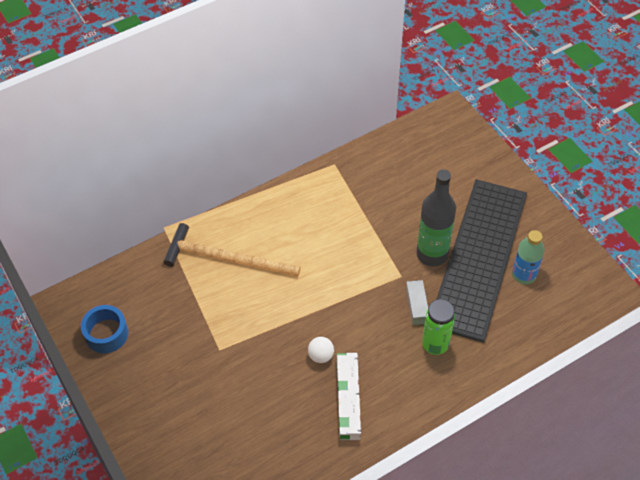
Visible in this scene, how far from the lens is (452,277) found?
2347mm

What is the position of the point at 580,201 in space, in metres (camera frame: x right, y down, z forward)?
(0.886, -0.131, 3.462)

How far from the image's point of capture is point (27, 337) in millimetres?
3190

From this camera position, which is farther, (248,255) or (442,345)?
(248,255)

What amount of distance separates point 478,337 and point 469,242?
0.829 feet

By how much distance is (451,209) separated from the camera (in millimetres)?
2227

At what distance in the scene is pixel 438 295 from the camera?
232.3cm

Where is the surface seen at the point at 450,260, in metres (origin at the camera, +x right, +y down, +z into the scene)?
(0.305, 0.048, 2.376)

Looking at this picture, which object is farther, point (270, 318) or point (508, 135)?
point (508, 135)

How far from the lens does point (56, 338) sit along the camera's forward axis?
7.506 ft

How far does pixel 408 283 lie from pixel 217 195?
2.712ft

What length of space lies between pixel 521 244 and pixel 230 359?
0.697 m

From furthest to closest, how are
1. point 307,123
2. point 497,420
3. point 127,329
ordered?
1. point 307,123
2. point 127,329
3. point 497,420

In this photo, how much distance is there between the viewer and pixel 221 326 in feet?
7.546

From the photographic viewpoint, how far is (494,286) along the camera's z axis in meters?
2.332

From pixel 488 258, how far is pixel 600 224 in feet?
3.846

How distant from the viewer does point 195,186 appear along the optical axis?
2.850 m
